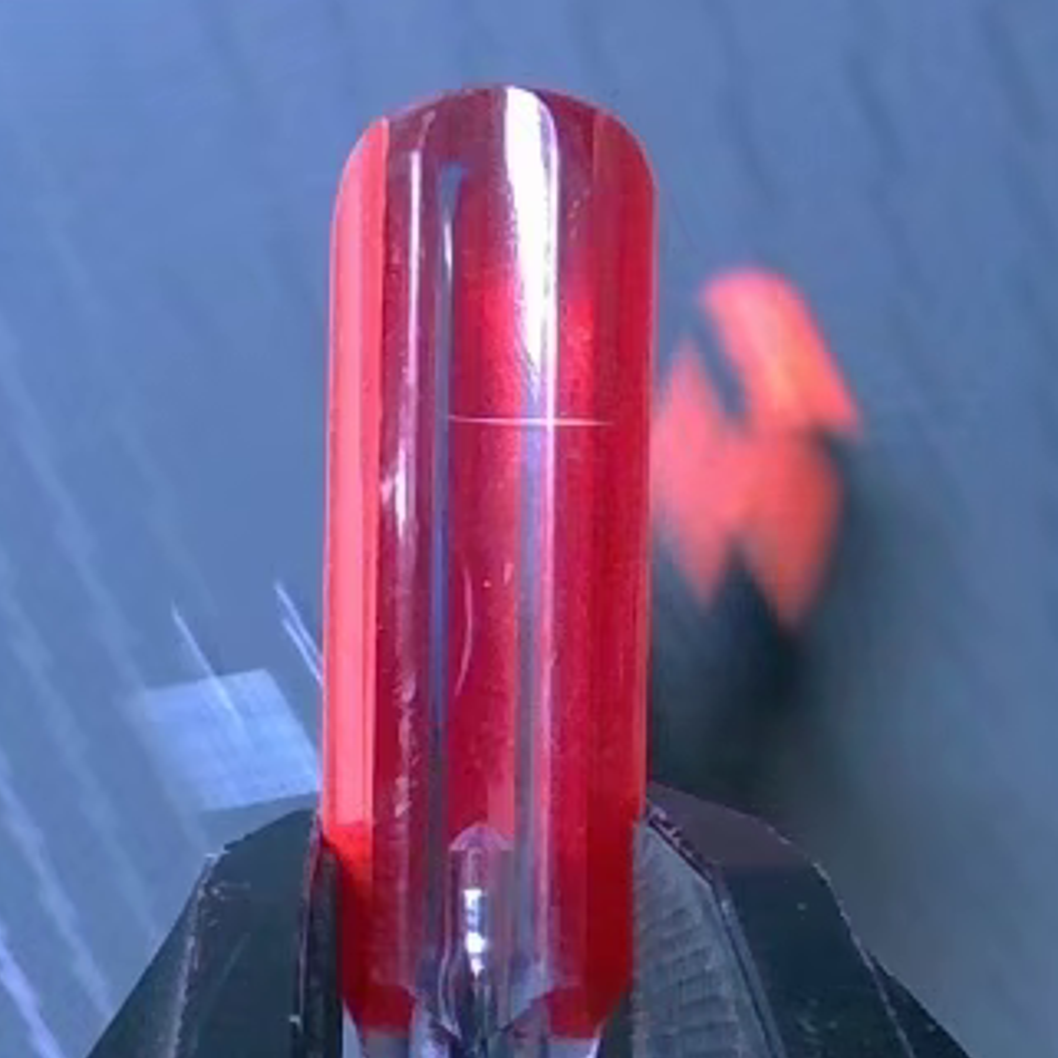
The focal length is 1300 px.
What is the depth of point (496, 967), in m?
0.091
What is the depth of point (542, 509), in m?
0.088
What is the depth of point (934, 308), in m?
0.261
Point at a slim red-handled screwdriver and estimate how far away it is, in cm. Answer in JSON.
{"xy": [492, 212], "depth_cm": 8.8}
